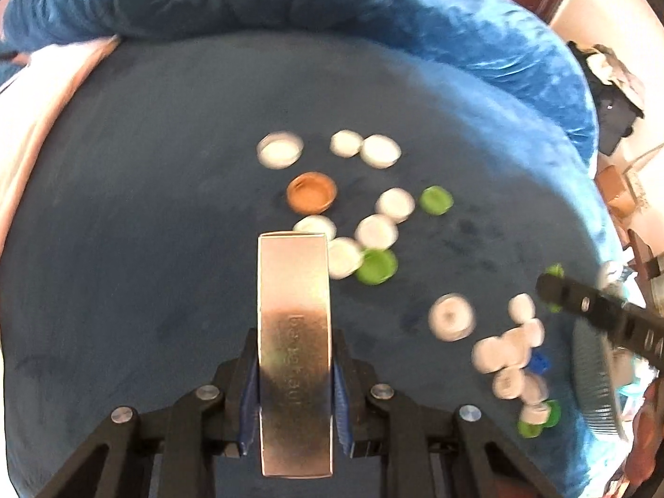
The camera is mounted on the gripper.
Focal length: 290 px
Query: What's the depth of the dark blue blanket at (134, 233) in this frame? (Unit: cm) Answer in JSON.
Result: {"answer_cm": 23}
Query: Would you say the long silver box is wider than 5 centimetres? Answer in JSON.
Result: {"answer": false}
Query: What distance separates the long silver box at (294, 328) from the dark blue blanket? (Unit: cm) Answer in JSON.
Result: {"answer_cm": 20}
